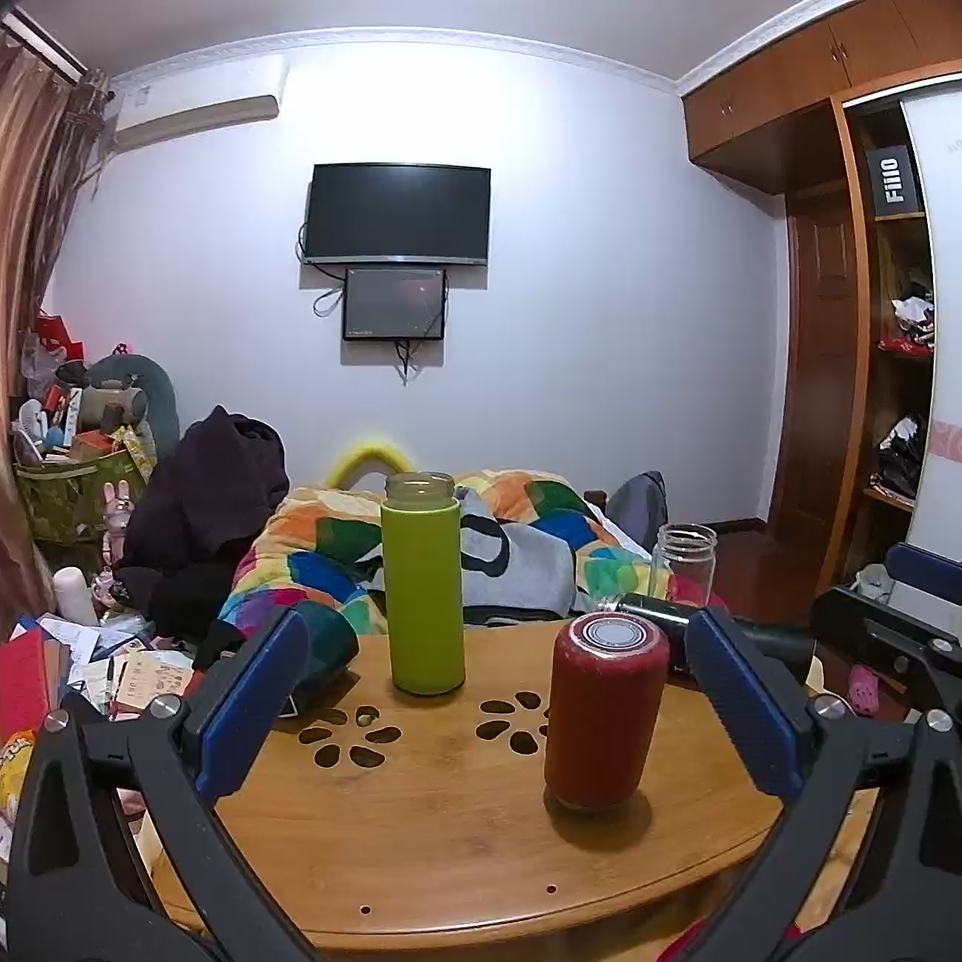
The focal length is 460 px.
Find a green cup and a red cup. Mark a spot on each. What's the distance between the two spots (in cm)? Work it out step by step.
Green cup: at (423, 586), depth ≈ 33.5 cm
Red cup: at (606, 708), depth ≈ 19.6 cm
Gap across the image ≈ 11.3 cm
Depth gap = 33.5 - 19.6 = 13.9 cm
Total distance = √(gap across the image² + depth gap²) = √(11.3² + 13.9²) = 17.9 cm
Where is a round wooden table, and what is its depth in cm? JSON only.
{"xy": [423, 838], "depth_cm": 20.4}
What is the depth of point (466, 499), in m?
0.814
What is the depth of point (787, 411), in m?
2.209
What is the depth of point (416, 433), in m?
1.876
